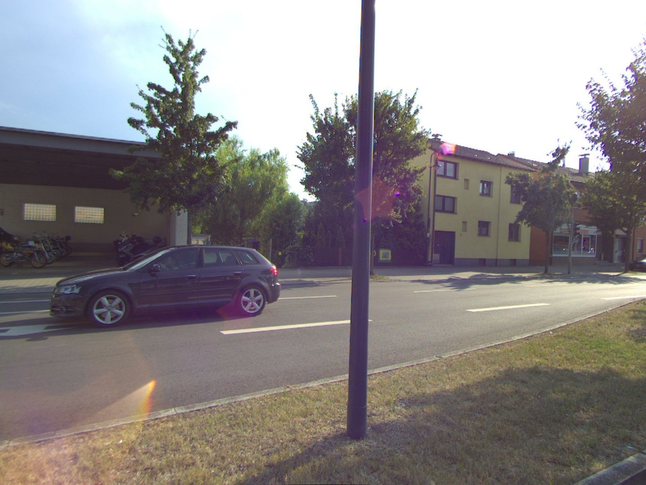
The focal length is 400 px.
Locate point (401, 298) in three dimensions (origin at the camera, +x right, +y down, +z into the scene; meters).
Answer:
(2.14, 1.46, 10.77)

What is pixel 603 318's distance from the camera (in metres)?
7.56

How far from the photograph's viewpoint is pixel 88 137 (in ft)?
52.7

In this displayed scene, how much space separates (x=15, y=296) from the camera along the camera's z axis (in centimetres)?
997

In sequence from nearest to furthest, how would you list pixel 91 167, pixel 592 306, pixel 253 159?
1. pixel 592 306
2. pixel 91 167
3. pixel 253 159

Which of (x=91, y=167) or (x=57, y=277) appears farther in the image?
(x=91, y=167)

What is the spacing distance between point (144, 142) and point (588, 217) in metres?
30.7

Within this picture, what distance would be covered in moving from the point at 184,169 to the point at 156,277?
7.33 metres

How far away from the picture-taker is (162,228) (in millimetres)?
34755

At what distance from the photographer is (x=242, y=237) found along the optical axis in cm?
2591

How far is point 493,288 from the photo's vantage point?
1353 cm

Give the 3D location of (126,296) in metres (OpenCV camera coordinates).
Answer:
(-3.47, 0.90, 7.05)

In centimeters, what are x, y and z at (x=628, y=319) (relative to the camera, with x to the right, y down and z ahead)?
(577, 140, 741)

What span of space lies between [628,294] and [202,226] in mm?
26910

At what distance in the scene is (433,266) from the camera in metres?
23.0

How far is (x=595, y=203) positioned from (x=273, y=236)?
2510 cm

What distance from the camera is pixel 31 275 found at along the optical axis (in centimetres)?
1358

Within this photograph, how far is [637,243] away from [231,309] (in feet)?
151

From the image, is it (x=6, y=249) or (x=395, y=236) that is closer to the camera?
(x=6, y=249)

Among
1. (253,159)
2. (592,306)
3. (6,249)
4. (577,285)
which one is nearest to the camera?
(592,306)

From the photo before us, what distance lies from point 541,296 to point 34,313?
12.7 meters

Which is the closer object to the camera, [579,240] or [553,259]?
[553,259]

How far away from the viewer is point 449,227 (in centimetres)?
2635
